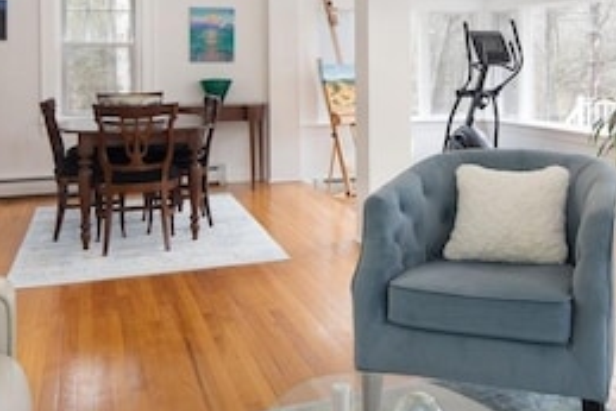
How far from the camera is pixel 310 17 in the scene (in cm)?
778

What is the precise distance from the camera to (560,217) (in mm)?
2842

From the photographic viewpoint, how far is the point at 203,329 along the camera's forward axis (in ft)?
12.5

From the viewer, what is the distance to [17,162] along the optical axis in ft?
24.3

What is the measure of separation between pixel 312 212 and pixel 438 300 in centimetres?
379

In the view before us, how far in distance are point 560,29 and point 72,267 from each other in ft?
15.4

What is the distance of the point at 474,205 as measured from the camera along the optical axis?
9.79 feet

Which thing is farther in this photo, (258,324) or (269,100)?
(269,100)

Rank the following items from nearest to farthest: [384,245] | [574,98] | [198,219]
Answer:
[384,245]
[198,219]
[574,98]

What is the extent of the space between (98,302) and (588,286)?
2.64 metres

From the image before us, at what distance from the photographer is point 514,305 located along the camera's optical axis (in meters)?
2.48

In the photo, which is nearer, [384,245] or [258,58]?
[384,245]

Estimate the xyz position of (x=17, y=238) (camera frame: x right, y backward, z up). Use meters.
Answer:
(-1.91, -5.73, -0.19)

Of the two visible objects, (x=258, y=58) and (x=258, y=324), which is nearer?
(x=258, y=324)

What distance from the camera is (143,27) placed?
7.48 metres

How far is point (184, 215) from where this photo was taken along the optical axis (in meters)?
6.57

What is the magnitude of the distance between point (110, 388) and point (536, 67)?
5.54 metres

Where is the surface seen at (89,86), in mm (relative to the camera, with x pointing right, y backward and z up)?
(-1988, -7569, 1123)

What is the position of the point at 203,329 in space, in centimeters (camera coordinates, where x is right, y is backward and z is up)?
(-45, -380, -54)

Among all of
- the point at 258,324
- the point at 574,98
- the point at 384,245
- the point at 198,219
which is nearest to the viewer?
the point at 384,245

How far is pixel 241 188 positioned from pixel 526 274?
201 inches

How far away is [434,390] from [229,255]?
308cm

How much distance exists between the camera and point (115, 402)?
3.07 meters
